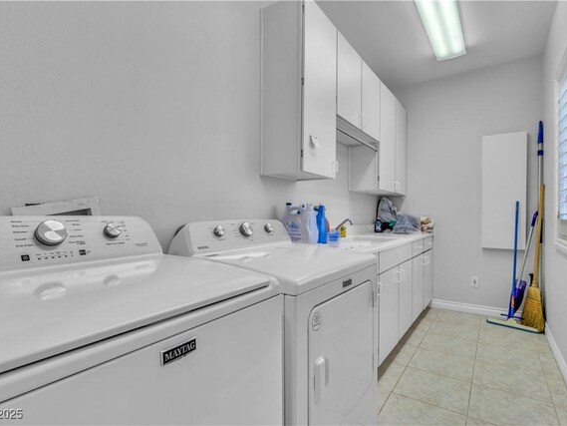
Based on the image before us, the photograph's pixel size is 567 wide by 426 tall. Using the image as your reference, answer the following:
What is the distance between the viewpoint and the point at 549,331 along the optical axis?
253 cm

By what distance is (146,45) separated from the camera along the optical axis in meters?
1.27

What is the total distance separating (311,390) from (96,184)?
1022 millimetres

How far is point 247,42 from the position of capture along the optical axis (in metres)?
1.76

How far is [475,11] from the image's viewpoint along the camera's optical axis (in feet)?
7.72

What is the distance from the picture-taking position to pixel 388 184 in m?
3.16

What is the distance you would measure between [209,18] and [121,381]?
1.64 m

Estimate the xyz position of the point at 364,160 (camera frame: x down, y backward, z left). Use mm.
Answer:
(-524, -3000, -803)

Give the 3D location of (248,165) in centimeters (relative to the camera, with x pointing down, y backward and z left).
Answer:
(-28, -176, 20)

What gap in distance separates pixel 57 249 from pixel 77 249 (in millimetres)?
47

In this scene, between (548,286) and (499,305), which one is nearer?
(548,286)

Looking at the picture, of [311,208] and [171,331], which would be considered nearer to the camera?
[171,331]

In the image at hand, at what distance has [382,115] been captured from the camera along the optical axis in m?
2.91

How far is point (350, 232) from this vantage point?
2.97 metres

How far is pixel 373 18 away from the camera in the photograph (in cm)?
243

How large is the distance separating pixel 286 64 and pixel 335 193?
1317mm

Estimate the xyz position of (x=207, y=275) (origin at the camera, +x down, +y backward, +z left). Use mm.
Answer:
(162, -780, 195)

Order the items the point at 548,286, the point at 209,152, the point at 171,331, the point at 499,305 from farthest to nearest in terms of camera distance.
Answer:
the point at 499,305
the point at 548,286
the point at 209,152
the point at 171,331

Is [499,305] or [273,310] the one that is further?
[499,305]

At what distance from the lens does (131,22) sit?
47.8 inches

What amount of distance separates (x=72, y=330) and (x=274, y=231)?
1247 millimetres

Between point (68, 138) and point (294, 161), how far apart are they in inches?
41.4

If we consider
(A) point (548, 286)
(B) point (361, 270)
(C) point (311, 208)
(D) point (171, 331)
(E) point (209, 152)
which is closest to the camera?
(D) point (171, 331)
